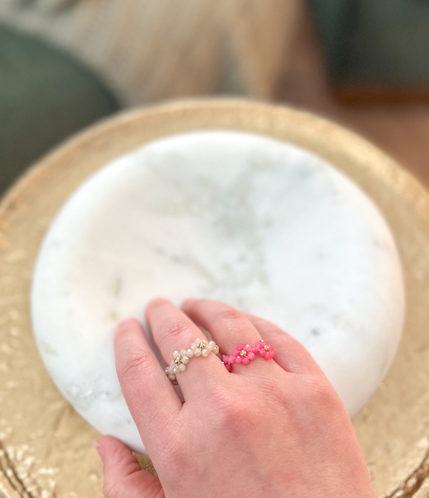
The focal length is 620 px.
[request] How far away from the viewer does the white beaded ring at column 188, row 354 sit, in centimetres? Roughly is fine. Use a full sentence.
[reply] The range from the camera to the white beaded ring at column 188, row 354 is 26 centimetres.
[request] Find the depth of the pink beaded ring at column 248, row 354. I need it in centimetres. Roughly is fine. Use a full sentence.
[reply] The pink beaded ring at column 248, row 354 is at a depth of 27 centimetres.
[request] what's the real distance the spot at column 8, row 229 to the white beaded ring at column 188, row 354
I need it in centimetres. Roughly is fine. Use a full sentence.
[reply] The white beaded ring at column 188, row 354 lies at a distance from the spot at column 8, row 229 of about 16 centimetres.
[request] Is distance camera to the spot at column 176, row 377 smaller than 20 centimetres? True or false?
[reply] false
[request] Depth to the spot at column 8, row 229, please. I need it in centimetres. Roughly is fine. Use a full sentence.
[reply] The spot at column 8, row 229 sits 36 centimetres from the camera.
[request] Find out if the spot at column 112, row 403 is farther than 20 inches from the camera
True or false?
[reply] false
